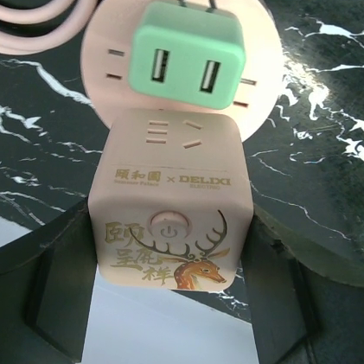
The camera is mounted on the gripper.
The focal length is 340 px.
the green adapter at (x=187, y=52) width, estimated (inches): 1.6
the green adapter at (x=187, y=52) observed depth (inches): 4.6
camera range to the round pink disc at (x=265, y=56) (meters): 0.155
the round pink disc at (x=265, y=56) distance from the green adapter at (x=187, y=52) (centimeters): 5.5
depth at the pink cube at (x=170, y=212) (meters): 0.111
